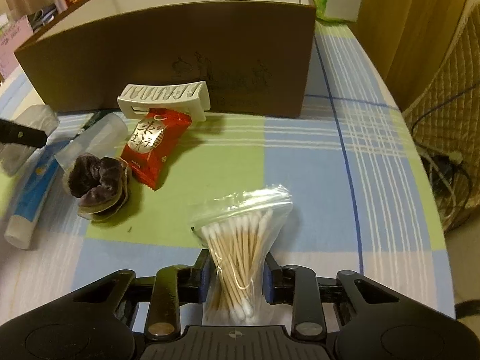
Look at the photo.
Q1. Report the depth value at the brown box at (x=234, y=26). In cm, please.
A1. 16.1 cm.

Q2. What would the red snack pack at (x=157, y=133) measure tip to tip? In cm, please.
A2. 6.7 cm.

